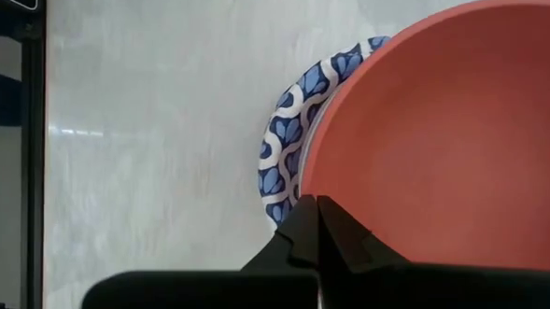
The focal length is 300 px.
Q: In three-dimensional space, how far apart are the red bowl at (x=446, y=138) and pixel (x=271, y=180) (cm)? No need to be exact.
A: 10
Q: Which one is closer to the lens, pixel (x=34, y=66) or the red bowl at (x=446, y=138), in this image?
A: red bowl at (x=446, y=138)
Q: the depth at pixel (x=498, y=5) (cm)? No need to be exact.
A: 10
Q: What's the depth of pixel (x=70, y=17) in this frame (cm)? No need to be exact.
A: 27
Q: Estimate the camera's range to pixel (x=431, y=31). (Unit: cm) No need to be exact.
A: 11
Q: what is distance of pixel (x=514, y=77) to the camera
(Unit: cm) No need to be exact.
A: 13
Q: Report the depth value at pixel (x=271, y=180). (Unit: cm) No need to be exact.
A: 19
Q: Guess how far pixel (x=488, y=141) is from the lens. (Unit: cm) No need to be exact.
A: 15
